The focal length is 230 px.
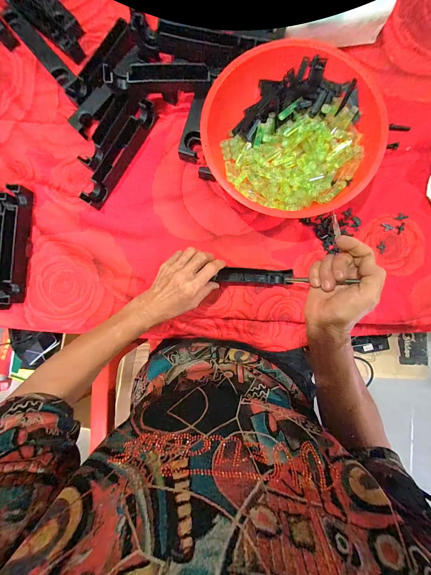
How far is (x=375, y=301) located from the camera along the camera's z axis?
24.7 centimetres

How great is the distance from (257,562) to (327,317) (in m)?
0.216

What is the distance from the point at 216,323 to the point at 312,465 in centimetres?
23.7

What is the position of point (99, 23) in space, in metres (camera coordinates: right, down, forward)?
(-0.215, -0.491, 0.421)

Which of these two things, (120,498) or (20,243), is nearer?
(120,498)

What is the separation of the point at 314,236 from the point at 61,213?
430 millimetres

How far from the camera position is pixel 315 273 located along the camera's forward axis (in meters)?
0.295

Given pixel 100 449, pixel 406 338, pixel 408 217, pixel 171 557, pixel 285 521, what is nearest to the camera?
pixel 171 557

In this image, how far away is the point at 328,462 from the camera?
0.211 metres

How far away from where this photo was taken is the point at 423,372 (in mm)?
648

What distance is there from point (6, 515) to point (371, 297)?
368mm

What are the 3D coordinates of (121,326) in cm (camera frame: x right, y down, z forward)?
(-13.2, 5.4, 31.7)

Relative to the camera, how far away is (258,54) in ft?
1.068

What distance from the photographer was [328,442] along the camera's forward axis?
0.227 meters

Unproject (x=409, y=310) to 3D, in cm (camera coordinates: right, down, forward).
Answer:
(31.7, 3.8, 37.0)

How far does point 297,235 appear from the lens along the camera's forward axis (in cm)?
38.0

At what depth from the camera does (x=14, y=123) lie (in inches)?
16.07

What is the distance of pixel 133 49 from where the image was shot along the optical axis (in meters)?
0.362

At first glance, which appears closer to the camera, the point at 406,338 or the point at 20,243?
the point at 20,243

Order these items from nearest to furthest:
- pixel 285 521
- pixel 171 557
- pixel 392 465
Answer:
1. pixel 171 557
2. pixel 285 521
3. pixel 392 465

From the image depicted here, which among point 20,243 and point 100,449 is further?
point 20,243

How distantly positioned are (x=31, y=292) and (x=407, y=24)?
795 mm

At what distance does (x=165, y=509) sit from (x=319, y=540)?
4.26 inches
